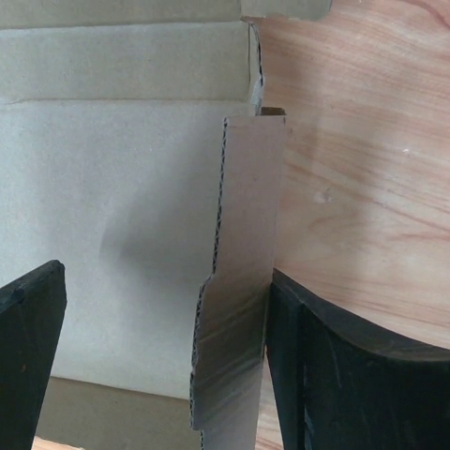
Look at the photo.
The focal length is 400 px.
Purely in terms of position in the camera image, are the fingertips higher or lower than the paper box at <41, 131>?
The fingertips are lower in the camera image.
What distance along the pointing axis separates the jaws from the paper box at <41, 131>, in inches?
1.8 inches ahead.
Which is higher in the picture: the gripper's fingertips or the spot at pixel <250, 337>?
The gripper's fingertips are higher in the picture.
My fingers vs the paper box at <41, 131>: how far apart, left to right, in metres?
About 0.048 metres left, I think.
